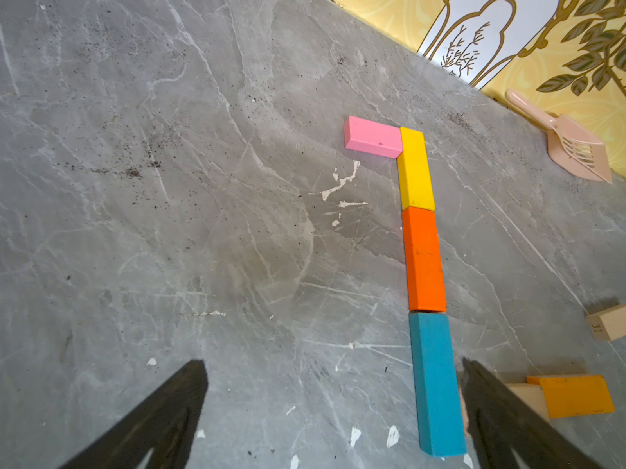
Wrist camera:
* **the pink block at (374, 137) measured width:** 32 mm
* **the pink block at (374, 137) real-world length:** 64 mm
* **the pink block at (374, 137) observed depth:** 267 mm
